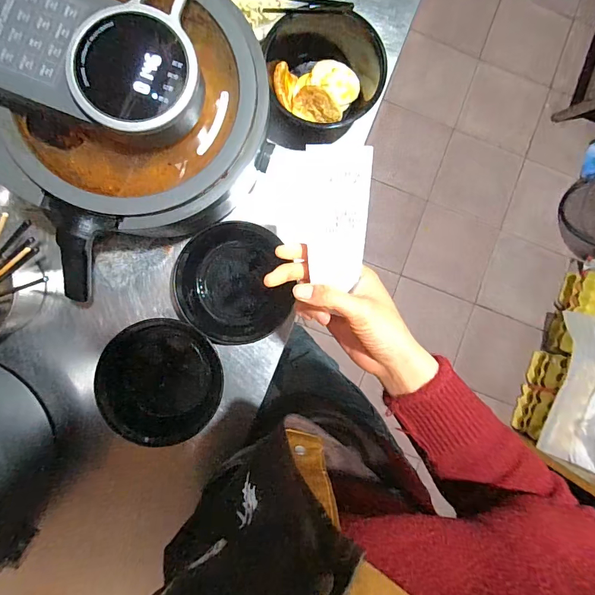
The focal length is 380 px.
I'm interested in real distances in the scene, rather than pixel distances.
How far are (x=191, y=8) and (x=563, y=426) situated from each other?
5.117ft

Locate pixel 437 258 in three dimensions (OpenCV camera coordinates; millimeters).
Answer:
(551, -167, 1494)

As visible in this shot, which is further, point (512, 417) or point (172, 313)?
point (512, 417)

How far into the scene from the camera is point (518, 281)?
1.552 m

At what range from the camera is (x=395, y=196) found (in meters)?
1.412

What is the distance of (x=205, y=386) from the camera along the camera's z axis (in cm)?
59.0

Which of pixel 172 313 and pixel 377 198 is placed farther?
pixel 377 198

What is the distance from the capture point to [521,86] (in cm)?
148.7

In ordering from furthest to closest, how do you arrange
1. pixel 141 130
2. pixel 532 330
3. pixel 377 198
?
pixel 532 330, pixel 377 198, pixel 141 130

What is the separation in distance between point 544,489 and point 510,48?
5.771 feet

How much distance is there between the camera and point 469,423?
1.147 ft

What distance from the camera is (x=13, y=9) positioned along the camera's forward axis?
1.046ft

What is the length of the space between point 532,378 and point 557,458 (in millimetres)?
298

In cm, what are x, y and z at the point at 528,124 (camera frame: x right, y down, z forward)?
(95.1, -72.1, 150.8)

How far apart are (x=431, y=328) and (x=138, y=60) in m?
1.399

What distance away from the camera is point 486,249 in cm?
151.4

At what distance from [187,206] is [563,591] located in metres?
0.408

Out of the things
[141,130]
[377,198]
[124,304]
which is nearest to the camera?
[141,130]

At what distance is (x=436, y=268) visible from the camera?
1503mm

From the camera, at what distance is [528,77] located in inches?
58.51

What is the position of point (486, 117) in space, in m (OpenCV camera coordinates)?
(0.767, -0.738, 1.477)

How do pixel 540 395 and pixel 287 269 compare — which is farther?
pixel 540 395

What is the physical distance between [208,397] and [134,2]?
0.498m
